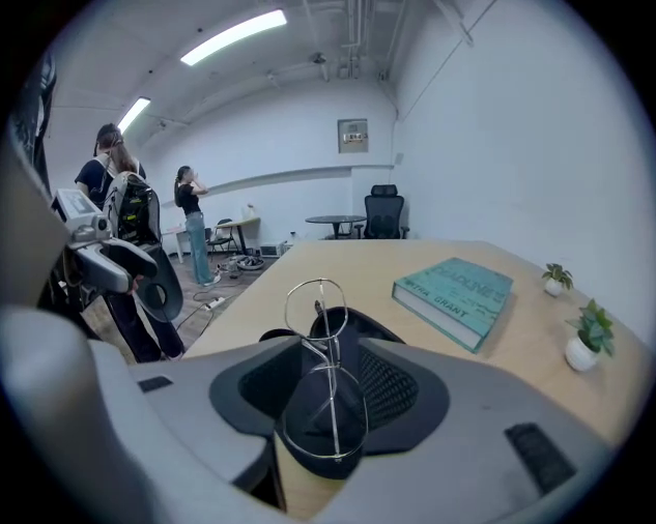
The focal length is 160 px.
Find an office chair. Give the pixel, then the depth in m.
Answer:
[384, 223], 1.978 m

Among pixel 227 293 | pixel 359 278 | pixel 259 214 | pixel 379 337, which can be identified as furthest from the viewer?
pixel 259 214

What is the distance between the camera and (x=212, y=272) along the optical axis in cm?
227.7

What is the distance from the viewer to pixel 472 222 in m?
0.79

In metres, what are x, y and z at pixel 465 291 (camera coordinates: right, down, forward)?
(0.247, 0.054, 0.225)

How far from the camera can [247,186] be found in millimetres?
2573

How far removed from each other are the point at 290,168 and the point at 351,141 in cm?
106.3

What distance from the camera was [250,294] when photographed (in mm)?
327

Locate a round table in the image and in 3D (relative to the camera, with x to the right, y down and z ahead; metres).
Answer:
[338, 221], at (0.119, -0.470, 1.753)

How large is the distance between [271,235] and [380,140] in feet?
8.29

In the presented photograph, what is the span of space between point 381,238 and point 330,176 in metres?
1.32

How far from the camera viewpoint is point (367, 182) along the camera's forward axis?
89.73 inches

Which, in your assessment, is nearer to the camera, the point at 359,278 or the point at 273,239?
the point at 359,278

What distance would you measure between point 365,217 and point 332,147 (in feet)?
4.24

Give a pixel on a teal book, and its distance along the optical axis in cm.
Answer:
[453, 289], 23.5 cm

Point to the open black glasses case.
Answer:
(353, 326)

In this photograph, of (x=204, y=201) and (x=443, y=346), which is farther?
(x=204, y=201)

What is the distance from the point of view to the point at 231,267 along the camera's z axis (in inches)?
92.21

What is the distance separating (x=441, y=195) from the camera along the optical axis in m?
1.11

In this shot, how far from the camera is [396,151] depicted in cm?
193.6

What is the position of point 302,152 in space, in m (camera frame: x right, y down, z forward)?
(-0.416, -1.753, 2.182)
